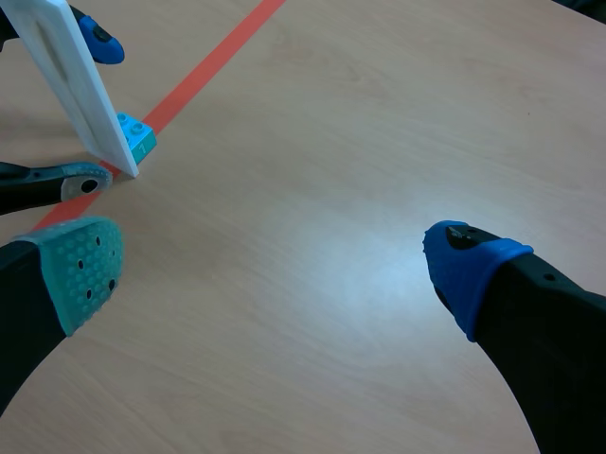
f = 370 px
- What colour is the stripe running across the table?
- The stripe is red.
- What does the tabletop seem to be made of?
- Light wood or wood-effect laminate.
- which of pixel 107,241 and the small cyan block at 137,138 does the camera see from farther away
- the small cyan block at 137,138
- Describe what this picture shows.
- Black gripper fingers with blue and teal tips reach over a pale wooden table, where a flat white piece and a small cyan block sit near a red stripe.
